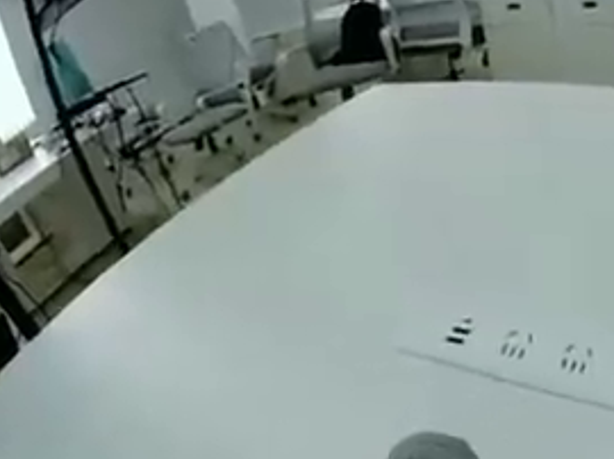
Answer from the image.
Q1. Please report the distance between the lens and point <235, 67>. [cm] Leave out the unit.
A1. 340

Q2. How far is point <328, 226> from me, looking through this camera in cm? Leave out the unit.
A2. 53

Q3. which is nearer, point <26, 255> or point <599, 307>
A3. point <599, 307>

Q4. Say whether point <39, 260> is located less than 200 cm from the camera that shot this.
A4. no

